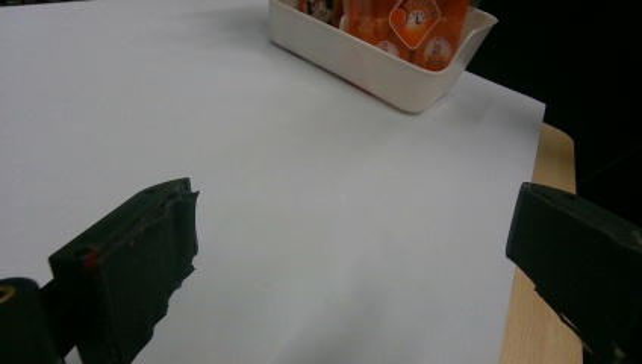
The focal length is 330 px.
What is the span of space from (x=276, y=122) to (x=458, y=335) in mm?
202

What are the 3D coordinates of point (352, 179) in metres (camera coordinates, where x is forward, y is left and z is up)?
(0.244, -0.023, 0.002)

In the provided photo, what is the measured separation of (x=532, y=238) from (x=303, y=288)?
4.62 inches

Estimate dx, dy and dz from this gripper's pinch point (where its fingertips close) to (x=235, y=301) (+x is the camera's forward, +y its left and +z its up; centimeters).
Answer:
(4.3, 5.1, -4.9)

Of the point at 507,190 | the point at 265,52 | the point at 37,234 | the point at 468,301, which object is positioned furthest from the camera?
the point at 265,52

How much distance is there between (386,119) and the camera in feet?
1.066

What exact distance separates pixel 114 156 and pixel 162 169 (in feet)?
0.103

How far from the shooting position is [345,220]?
212 millimetres

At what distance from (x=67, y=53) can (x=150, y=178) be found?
0.586 feet

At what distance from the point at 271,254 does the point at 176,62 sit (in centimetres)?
23.3

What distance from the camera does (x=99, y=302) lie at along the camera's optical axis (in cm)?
5.7

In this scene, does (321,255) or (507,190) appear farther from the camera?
(507,190)

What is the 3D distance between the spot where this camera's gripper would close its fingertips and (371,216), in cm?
11.1

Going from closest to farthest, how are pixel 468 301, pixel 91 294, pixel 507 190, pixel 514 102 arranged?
pixel 91 294 < pixel 468 301 < pixel 507 190 < pixel 514 102

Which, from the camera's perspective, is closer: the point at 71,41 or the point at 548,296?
the point at 548,296

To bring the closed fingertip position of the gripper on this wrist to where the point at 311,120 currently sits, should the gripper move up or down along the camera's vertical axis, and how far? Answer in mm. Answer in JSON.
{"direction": "up", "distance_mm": 62}

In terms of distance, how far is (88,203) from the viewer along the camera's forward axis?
0.178 m

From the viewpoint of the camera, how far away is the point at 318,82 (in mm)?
351

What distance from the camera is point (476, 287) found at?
196 mm

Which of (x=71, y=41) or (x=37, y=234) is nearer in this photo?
(x=37, y=234)

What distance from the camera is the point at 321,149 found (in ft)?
0.865

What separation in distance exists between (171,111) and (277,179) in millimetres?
106

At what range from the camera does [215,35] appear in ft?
1.250

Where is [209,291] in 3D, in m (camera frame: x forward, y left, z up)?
(0.157, 0.054, -0.052)

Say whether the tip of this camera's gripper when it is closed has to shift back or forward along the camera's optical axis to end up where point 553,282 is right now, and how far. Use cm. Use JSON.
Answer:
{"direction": "back", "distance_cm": 4.1}

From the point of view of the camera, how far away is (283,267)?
0.580ft

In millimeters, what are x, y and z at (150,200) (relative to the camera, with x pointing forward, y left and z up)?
(76, 40, -4)
